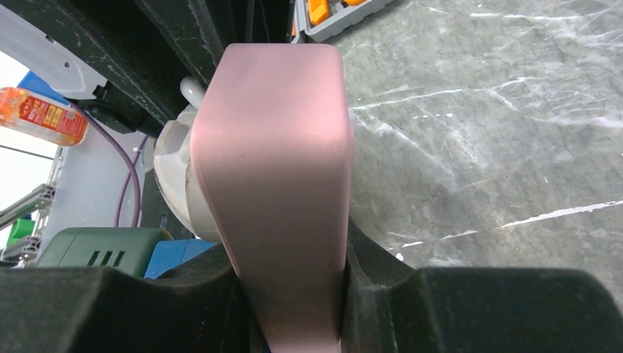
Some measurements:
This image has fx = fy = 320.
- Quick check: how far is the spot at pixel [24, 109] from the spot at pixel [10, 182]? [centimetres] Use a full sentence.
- The spot at pixel [10, 182] lies at a distance from the spot at pixel [24, 109] of about 49.9 centimeters.
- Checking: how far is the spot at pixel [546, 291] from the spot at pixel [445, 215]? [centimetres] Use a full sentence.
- In the real scene, the spot at pixel [546, 291] and the spot at pixel [445, 215] are separated by 23.1 centimeters, point to point.
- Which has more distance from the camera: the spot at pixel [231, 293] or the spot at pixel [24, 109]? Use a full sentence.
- Of the spot at pixel [24, 109] and the spot at pixel [231, 293], the one farther from the camera is the spot at pixel [24, 109].
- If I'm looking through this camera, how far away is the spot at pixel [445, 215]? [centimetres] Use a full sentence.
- The distance between the lens and the spot at pixel [445, 215] is 24.8 centimeters.
